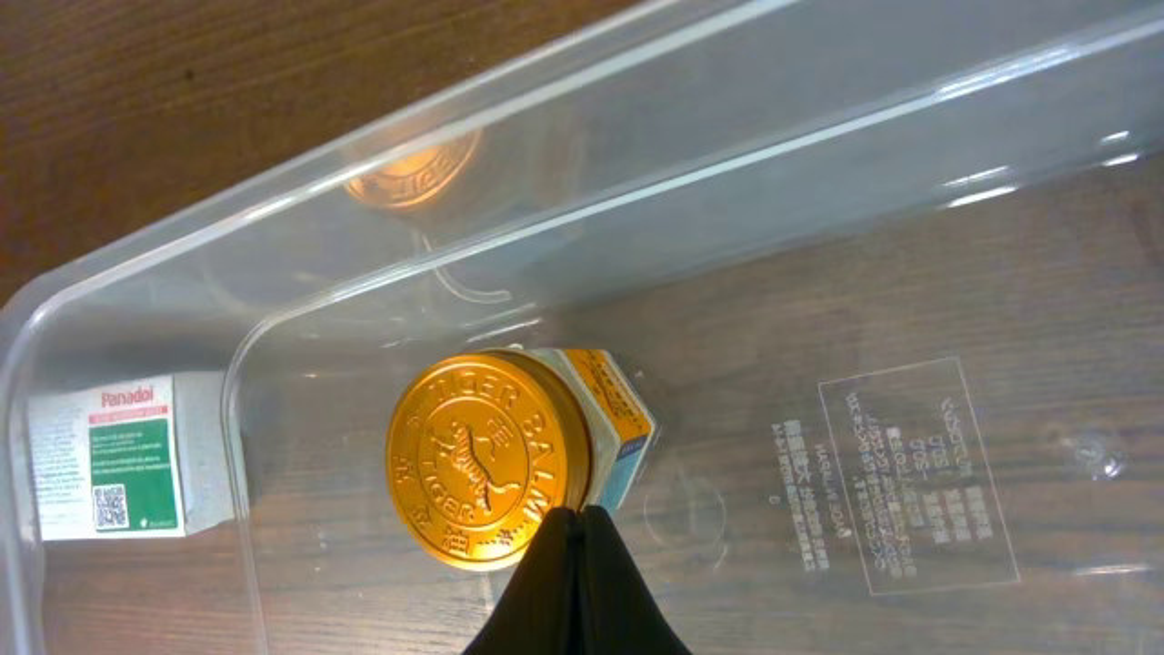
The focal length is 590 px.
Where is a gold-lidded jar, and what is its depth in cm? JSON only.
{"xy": [486, 461], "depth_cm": 10.6}
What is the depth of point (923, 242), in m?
0.133
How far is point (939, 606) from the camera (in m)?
0.130
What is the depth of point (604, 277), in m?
0.155
